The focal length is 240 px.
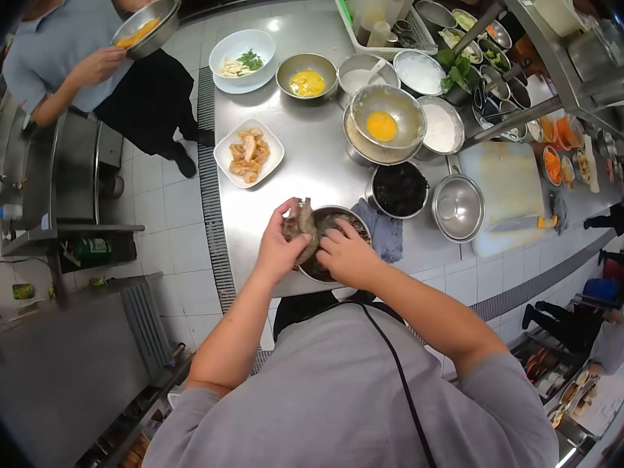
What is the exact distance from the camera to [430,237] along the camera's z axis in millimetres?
653

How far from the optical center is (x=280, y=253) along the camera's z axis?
416 millimetres

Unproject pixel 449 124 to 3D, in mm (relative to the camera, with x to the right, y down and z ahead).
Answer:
(365, -290, 514)

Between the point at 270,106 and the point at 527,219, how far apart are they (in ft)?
2.924

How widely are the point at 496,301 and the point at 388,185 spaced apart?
188.0 cm

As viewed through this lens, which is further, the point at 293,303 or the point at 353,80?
the point at 293,303

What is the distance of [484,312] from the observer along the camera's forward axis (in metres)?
1.609

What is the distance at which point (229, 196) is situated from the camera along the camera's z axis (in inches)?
23.19

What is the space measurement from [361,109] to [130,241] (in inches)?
68.48

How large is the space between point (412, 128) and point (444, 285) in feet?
4.662

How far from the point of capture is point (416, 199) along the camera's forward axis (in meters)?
0.501

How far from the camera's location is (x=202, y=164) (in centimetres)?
143.1

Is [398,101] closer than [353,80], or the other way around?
[398,101]

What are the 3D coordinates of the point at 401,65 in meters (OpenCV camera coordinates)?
(0.247, -0.469, 0.514)

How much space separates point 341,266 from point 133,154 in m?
1.890

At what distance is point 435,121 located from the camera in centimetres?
53.8

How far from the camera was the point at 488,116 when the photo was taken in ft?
1.670

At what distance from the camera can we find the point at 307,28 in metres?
0.615

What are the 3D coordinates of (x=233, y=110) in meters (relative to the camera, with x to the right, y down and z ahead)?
(-0.222, -0.343, 0.584)

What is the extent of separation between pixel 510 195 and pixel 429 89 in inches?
16.14
